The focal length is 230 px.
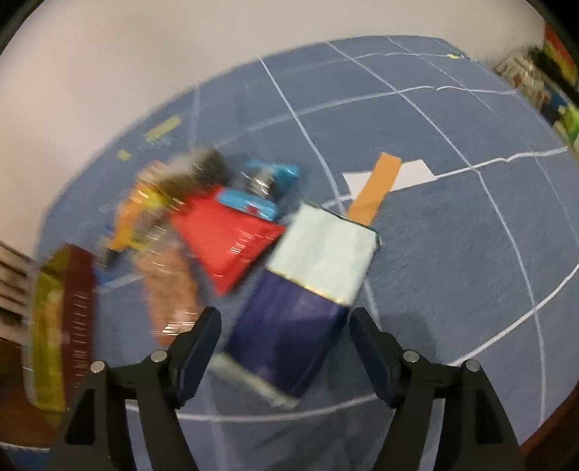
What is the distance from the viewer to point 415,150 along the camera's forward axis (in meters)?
0.168

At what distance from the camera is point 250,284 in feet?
0.507

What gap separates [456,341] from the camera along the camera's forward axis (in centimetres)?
10.3

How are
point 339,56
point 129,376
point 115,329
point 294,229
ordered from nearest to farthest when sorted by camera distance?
point 129,376
point 294,229
point 115,329
point 339,56

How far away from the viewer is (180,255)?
154mm

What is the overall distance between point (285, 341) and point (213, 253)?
8.1 centimetres

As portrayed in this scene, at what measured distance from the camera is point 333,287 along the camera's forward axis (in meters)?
0.123

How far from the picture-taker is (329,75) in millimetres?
253

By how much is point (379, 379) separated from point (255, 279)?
0.349 ft

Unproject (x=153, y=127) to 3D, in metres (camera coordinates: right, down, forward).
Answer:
(-0.245, -0.202, 0.332)

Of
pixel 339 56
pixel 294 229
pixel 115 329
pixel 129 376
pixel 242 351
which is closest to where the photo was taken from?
pixel 129 376

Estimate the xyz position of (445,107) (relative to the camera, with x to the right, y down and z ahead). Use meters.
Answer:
(0.176, -0.147, 0.184)

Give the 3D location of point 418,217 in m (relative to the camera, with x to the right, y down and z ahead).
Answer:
(0.091, -0.013, 0.143)

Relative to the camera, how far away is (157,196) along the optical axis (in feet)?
0.580

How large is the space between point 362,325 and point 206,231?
129mm

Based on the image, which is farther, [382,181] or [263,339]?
[382,181]

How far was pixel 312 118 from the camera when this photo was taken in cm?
21.6

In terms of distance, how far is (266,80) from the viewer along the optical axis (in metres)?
0.285

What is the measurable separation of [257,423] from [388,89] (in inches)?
13.55

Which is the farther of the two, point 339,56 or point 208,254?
point 339,56

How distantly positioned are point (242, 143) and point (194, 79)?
266 millimetres

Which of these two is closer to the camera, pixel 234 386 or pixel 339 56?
pixel 234 386

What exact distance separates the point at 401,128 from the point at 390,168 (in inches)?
2.30
